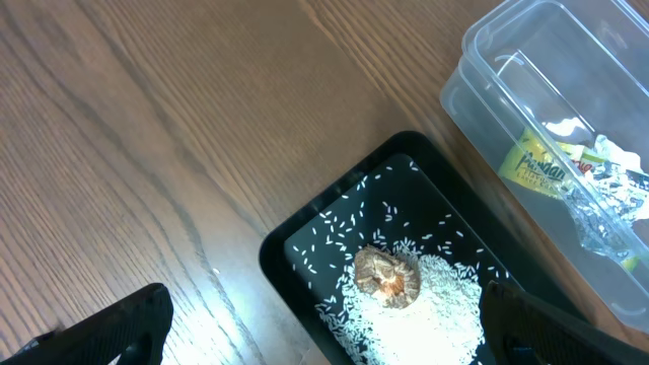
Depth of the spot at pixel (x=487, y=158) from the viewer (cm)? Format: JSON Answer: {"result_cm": 33.2}
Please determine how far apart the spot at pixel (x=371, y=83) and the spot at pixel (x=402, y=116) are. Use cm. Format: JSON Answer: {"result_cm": 4.8}
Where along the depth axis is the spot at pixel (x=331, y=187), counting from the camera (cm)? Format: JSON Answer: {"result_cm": 32.1}
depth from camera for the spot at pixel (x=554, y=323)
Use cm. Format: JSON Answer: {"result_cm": 6.8}
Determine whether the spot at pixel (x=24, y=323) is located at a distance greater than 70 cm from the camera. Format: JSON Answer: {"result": false}
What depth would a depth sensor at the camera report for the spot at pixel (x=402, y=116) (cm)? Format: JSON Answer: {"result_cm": 34.7}
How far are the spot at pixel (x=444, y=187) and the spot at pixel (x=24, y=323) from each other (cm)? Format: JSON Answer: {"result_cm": 41.7}
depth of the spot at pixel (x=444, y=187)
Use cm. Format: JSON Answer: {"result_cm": 32.1}
